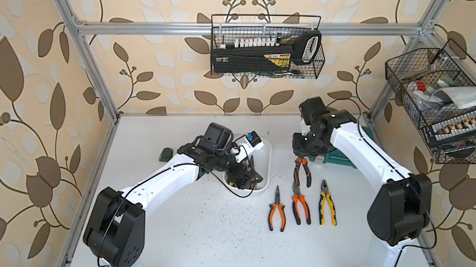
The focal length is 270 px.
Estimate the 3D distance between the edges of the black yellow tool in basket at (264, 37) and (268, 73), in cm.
11.2
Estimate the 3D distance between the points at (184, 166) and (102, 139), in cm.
76.1
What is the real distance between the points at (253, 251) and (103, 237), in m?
0.517
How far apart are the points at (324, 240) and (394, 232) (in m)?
0.417
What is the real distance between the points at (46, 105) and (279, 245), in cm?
85.1
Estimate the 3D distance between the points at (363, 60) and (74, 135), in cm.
112.3
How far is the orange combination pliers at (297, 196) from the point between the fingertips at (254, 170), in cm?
23.0
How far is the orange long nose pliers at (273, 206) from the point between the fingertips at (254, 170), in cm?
18.3
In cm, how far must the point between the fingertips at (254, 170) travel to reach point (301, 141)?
16.7
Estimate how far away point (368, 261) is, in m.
0.625
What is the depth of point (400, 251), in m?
0.554
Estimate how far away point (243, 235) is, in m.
0.886
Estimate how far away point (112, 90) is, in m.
1.165
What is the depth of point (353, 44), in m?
0.992
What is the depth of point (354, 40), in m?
0.984
